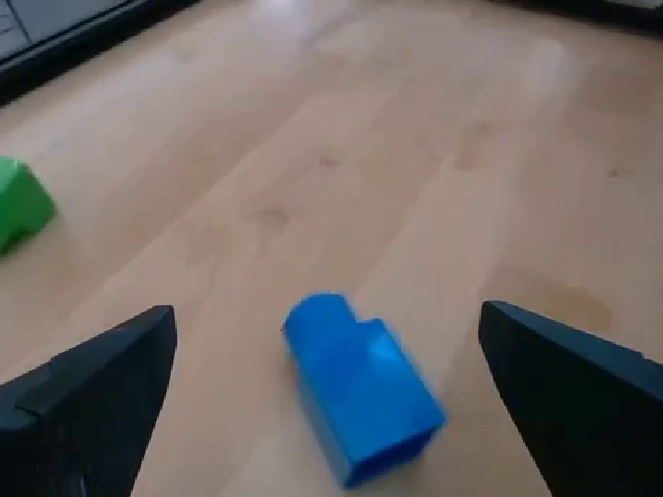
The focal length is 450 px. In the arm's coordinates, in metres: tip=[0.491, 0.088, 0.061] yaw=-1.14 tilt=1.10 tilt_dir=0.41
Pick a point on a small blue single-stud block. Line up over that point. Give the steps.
Small blue single-stud block: at (376, 414)
Spot straight below the gripper: (310, 399)
Offset right in the image ~ 0.018 m
Offset up in the image ~ -0.007 m
Image right, in the arm's axes = (cos(yaw), sin(yaw)) = (cos(-1.14), sin(-1.14)) = (0.418, -0.909)
Image up, in the arm's axes = (-sin(yaw), cos(yaw)) = (0.909, 0.418)
Move = offset right * image right + offset up * image up = 0.018 * (0.418, -0.909) + (-0.007) * (0.909, 0.418) = (0.001, -0.019) m
New position = tip + move = (0.491, 0.088) + (0.001, -0.019) = (0.492, 0.069) m
Length of the move = sqrt(0.001**2 + (-0.019)**2) = 0.019 m
Lined up before the move (within 0.02 m)? 0.019 < 0.02, so yes
